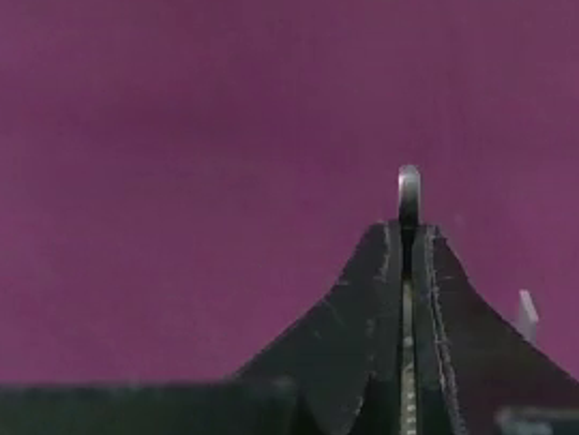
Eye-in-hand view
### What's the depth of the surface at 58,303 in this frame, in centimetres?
37.1 centimetres

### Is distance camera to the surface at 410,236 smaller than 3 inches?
no

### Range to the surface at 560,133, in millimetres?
269 millimetres

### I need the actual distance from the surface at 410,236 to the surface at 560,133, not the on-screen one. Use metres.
0.152 metres

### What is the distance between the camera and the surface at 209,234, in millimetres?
332 millimetres

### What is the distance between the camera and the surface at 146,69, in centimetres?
31.4 centimetres

